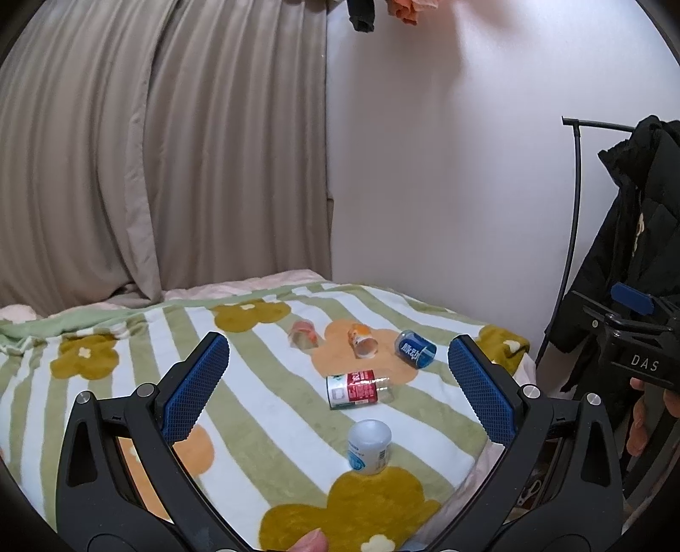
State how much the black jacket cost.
Can't tell from the photo.
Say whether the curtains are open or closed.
The curtains are closed.
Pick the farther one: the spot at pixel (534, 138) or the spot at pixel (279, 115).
the spot at pixel (279, 115)
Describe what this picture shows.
A gripper's two jaws with blue pads reach toward several small containers on a bed with a striped floral blanket, with curtains behind and a black jacket hanging at the right.
